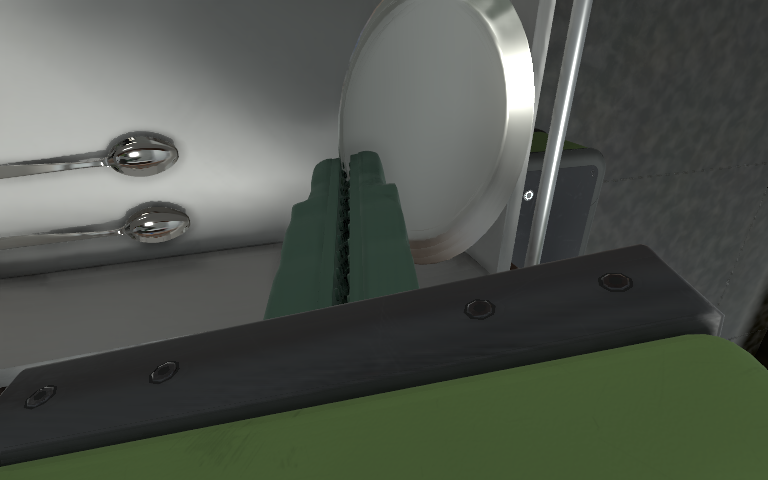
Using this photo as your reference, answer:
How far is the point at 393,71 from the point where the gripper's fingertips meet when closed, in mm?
51

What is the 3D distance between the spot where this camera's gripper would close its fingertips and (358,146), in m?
0.017

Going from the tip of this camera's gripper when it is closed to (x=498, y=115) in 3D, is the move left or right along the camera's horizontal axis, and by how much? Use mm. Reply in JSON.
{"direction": "right", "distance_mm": 75}

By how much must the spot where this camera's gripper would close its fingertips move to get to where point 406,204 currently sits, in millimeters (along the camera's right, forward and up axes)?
(24, 34, -6)

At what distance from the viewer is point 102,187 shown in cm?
33.0

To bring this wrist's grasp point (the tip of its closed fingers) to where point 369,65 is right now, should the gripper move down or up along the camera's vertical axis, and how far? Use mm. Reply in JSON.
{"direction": "up", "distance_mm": 47}

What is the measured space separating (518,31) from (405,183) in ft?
0.315

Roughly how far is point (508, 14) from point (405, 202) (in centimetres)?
10.3

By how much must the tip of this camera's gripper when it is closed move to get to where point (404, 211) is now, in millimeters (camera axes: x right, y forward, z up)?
(23, 34, -9)

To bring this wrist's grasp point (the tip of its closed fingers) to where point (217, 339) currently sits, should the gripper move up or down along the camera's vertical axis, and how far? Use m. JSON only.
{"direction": "down", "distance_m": 0.040}

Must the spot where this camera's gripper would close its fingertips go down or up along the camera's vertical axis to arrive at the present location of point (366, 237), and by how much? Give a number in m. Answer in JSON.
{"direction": "down", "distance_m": 0.022}

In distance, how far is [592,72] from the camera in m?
1.131

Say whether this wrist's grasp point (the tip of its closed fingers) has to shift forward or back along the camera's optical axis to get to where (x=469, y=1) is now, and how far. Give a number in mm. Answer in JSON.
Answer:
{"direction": "forward", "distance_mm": 24}

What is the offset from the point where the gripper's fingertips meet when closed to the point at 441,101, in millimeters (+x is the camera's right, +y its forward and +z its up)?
(40, 31, 43)

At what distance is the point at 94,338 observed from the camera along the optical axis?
0.274 m

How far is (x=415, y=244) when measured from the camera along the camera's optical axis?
8.89 inches

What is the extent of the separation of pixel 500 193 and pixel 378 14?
123mm

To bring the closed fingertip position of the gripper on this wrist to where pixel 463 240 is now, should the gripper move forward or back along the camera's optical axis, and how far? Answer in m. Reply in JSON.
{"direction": "forward", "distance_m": 0.059}

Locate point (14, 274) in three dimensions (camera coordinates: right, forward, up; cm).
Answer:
(-27.1, 33.3, -2.5)

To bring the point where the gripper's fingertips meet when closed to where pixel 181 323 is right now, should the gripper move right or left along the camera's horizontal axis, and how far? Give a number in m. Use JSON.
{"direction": "left", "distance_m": 0.117}
